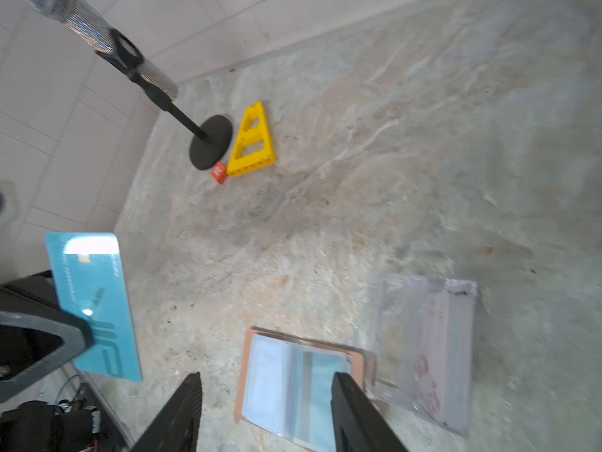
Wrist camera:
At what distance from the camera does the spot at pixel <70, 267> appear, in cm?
13.2 cm.

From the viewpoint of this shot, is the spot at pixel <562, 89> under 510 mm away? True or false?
True.

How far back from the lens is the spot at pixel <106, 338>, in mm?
138 mm.

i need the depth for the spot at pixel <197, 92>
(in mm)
651 mm.

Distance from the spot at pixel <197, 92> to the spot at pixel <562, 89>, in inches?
26.3 in.

